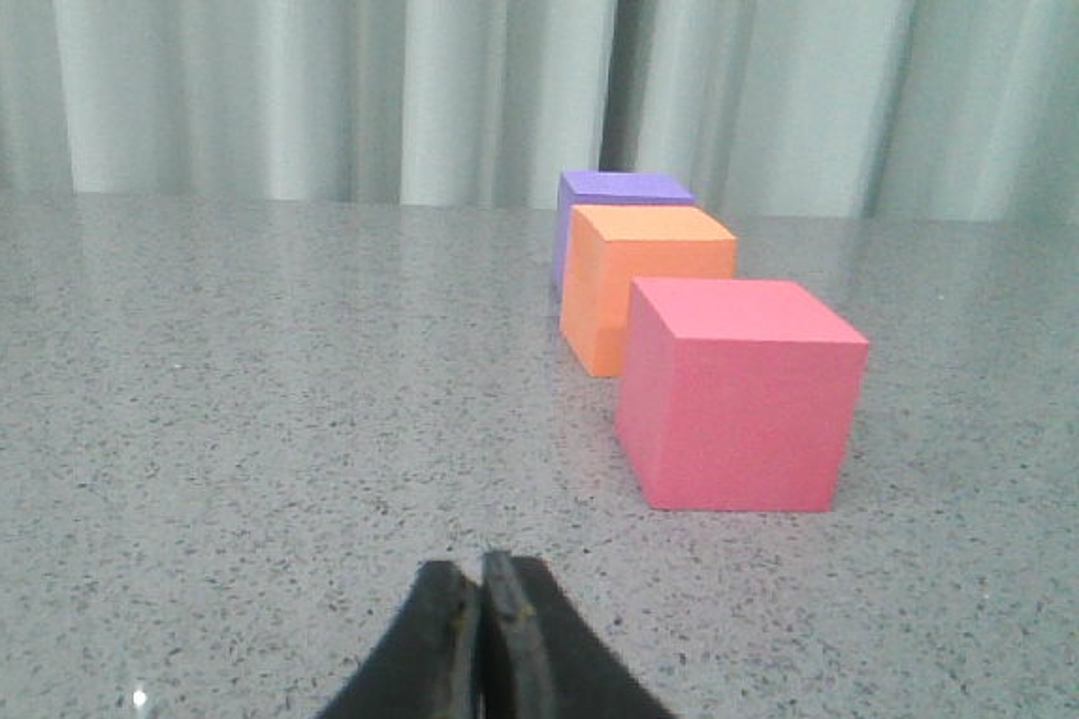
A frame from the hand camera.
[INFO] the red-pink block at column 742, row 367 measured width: 8.0 cm
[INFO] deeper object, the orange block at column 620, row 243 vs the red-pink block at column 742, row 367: The orange block
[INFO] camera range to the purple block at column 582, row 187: 48.2 cm
